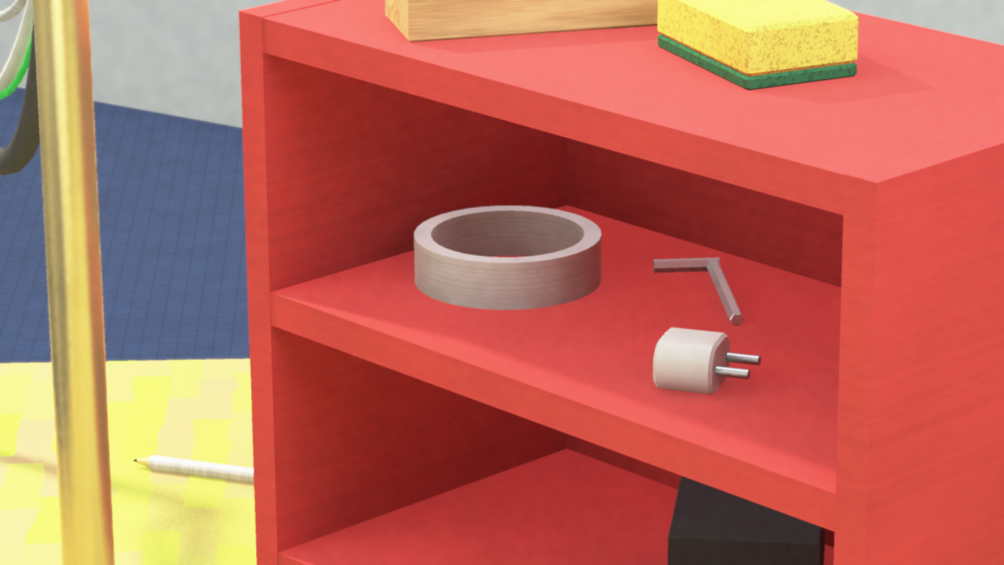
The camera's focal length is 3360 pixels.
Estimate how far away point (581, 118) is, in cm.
146.0
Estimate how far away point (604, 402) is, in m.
1.503
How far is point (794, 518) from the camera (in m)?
1.623
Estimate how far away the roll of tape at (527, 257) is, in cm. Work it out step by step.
Actual size ≈ 9.1 cm
Opposite edges: (414, 257), (600, 257)
Size in pixels = 600 - 414 = 186 px
Distance from the camera = focal length × actual size / size in pixels = 3360 × 9.1 / 186 = 164.4 cm
